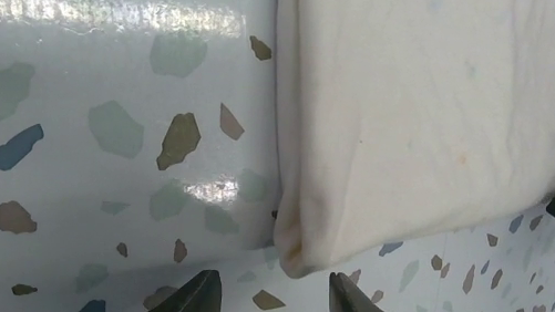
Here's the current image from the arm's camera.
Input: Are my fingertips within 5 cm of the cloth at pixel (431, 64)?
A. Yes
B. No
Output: B.
